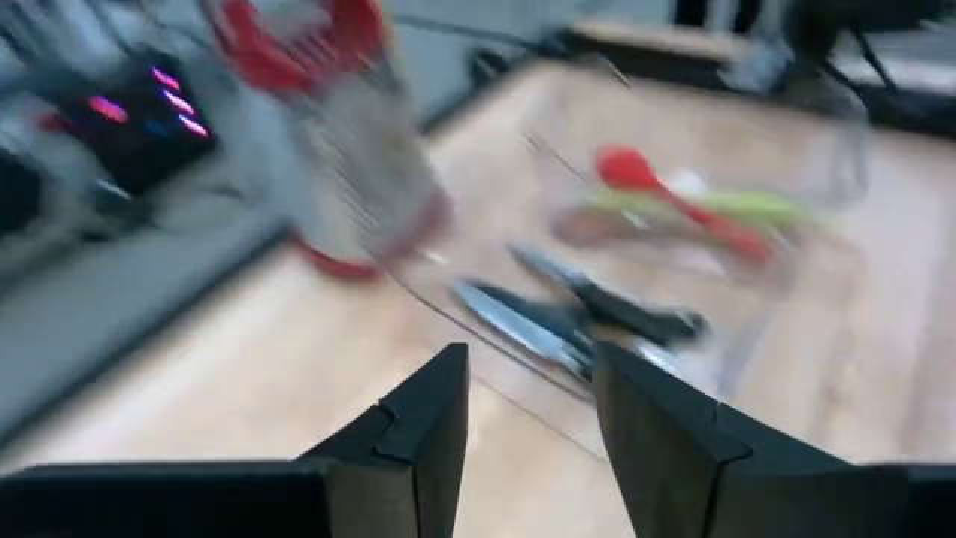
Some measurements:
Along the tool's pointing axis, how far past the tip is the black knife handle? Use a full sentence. Looking down the gripper's axis, the fingertips are behind the black knife handle by 0.248 metres.
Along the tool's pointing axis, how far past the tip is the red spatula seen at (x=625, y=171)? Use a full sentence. Looking down the gripper's axis, the fingertips are behind the red spatula by 0.407 metres.
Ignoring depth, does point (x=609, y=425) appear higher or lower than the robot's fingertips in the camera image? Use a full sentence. Point (x=609, y=425) is lower in the camera image.
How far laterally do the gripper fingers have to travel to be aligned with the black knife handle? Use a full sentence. The side-to-side move that centers the gripper on the black knife handle is 0.136 metres to the right.
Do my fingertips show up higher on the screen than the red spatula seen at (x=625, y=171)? No.
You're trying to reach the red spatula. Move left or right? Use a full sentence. For alignment with the red spatula, the direction of travel is right.
